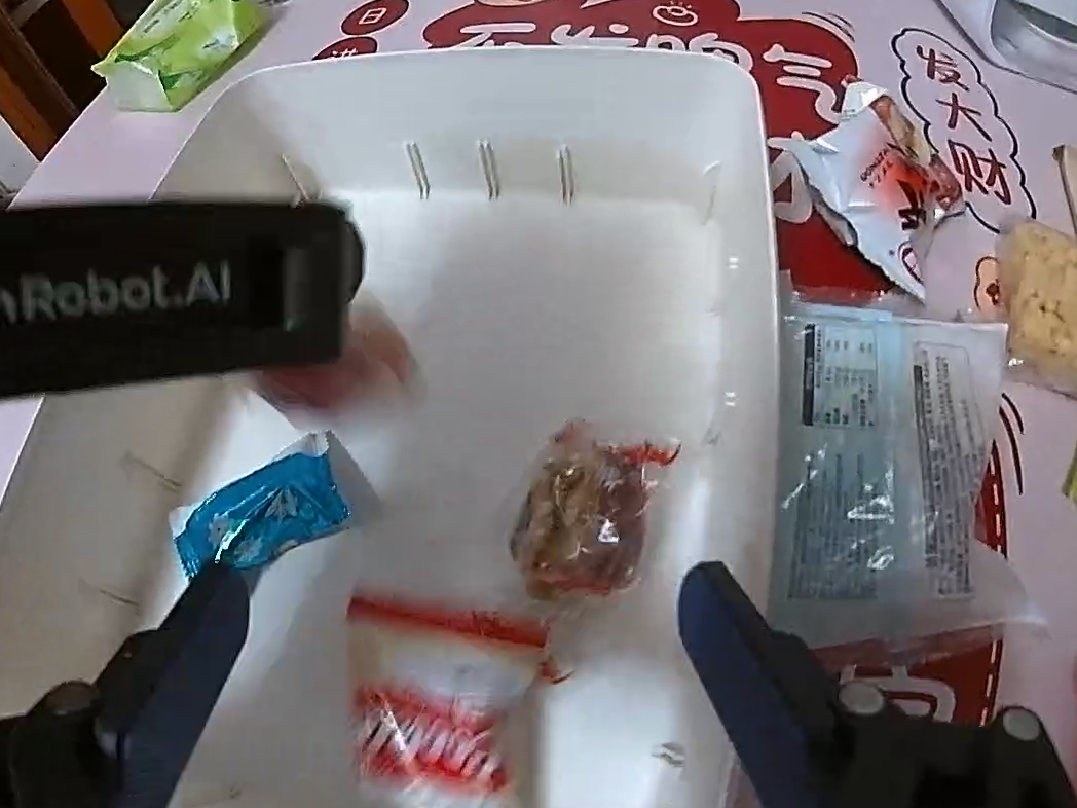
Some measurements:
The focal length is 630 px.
Question: Does the white bin @ (754, 174) need moving right or left to be centred horizontally in the frame?
Answer: left

Question: Would a person carrying the white bin @ (754, 174) over to the brown snack pack have to move it toward the right or the left side of the photo?
Answer: left

Question: in the image, relative to the blue wrapper, is the white bin @ (754, 174) left or right?
Answer: right

